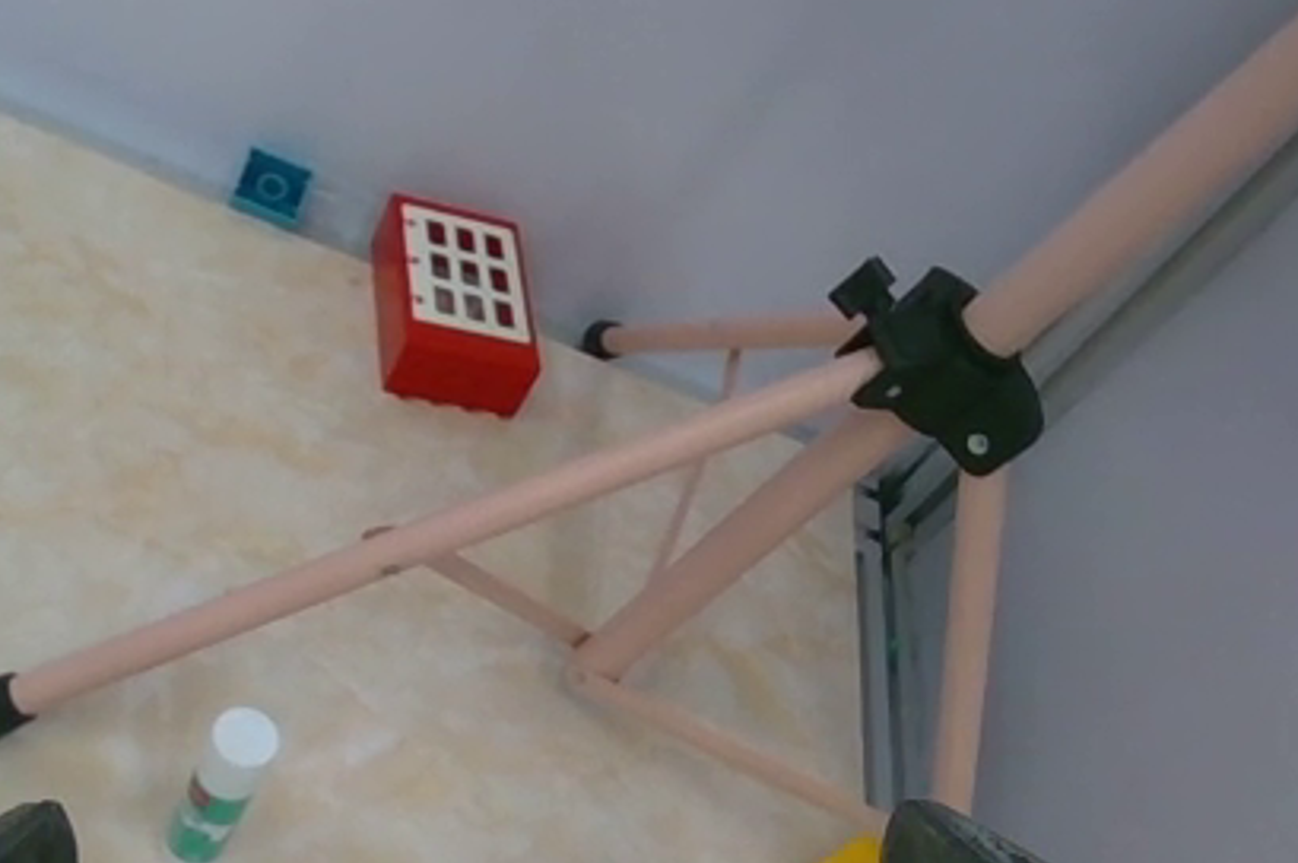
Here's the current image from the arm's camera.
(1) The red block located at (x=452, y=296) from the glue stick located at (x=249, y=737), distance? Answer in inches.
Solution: roughly 11.2 in
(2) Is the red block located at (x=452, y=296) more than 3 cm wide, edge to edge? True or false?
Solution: True
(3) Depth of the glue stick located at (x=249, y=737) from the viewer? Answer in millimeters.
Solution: Roughly 397 mm from the viewpoint.
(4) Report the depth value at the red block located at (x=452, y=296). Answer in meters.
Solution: Approximately 0.610 m.
